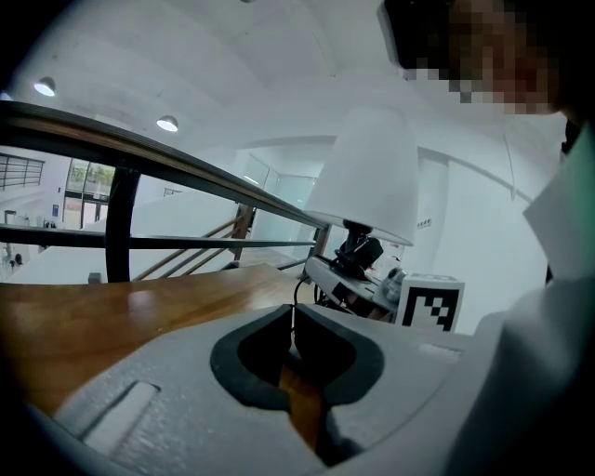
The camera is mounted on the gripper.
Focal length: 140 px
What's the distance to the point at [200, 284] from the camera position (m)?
0.285 metres
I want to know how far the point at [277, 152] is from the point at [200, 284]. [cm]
445.9 centimetres
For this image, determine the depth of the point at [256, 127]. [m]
2.226 metres
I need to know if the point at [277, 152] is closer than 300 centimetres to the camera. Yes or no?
no
